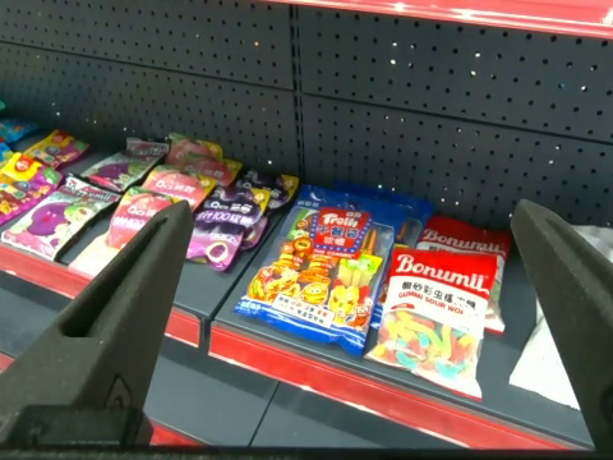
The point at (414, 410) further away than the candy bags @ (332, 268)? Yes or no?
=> No.
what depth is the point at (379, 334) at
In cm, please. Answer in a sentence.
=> The camera is separated from the point at (379, 334) by 47.3 cm.
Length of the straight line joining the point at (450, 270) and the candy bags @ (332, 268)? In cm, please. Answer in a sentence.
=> The direct distance between the point at (450, 270) and the candy bags @ (332, 268) works out to 14.5 cm.
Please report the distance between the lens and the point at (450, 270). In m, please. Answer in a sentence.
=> The distance between the lens and the point at (450, 270) is 0.511 m.
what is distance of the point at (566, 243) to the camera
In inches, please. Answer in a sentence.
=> Along the camera's viewing axis, the point at (566, 243) is 4.0 in out.
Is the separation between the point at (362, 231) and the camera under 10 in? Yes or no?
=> No.
